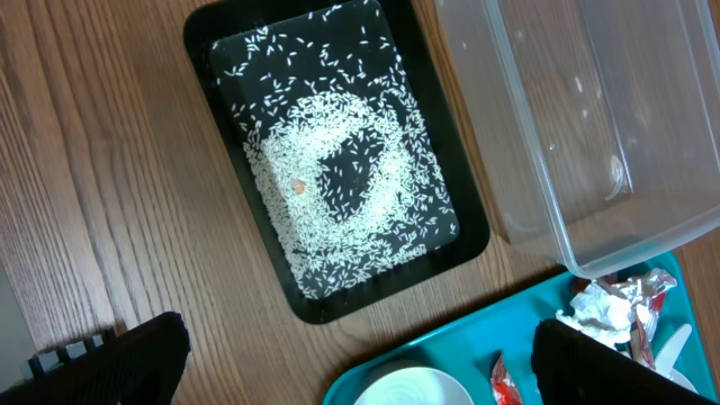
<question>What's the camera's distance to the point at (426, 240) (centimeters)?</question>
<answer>35.7</answer>
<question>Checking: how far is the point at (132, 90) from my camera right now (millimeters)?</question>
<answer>308</answer>
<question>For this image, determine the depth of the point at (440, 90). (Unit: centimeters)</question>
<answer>32.9</answer>
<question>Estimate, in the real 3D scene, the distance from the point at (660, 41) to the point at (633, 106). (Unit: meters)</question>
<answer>0.067</answer>
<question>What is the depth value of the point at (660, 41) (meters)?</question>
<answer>0.328</answer>
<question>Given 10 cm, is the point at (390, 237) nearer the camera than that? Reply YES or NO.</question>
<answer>NO</answer>
